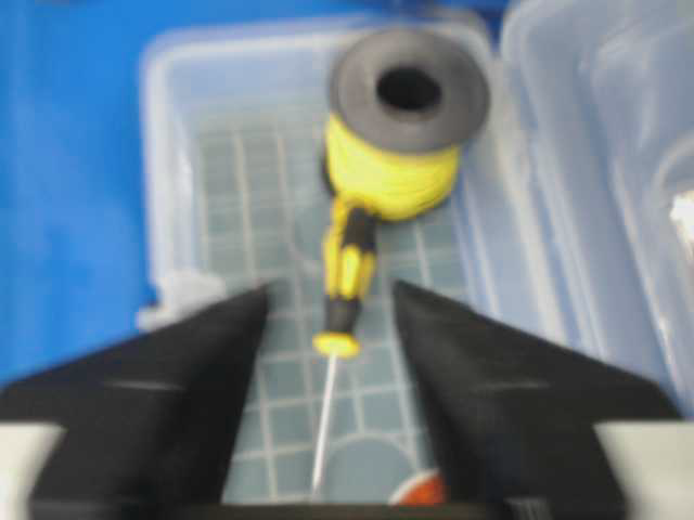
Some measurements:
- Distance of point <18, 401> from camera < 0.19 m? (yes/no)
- Yes.
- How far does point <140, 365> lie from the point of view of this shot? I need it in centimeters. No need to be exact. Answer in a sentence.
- From where the picture was taken, point <140, 365> is about 10 cm away.
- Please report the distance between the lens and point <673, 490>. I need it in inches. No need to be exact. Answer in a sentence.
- The camera sees point <673, 490> at a depth of 3 in.
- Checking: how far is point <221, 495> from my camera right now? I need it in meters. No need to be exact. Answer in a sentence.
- The camera is separated from point <221, 495> by 0.12 m.
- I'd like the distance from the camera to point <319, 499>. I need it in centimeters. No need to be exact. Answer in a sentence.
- Point <319, 499> appears at a camera distance of 36 cm.
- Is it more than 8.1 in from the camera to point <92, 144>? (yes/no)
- Yes.
